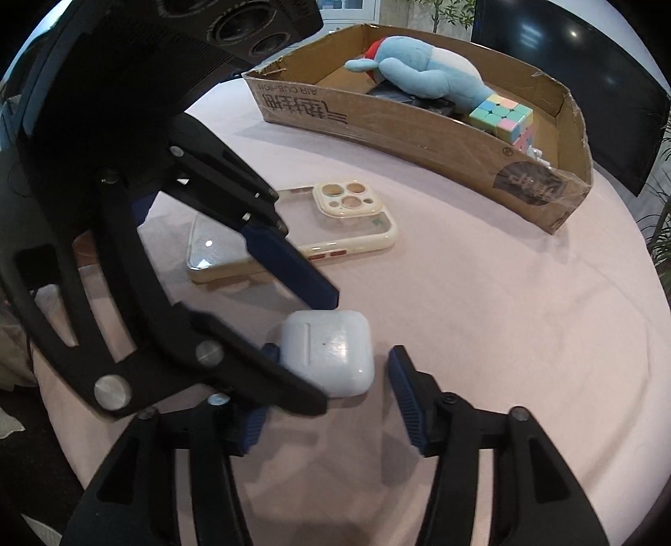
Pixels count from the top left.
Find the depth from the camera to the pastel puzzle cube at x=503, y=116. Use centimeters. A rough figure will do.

Its depth is about 18 cm.

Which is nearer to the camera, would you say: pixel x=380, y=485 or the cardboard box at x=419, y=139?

Pixel x=380, y=485.

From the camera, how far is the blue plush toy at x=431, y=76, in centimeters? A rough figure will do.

Depth: 21 cm.

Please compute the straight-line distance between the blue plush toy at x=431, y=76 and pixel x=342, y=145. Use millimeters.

140 mm or so.

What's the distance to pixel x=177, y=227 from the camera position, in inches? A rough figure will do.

Pixel x=177, y=227 sits about 7 in away.

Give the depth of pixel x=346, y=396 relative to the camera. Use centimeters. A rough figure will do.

About 11 cm.

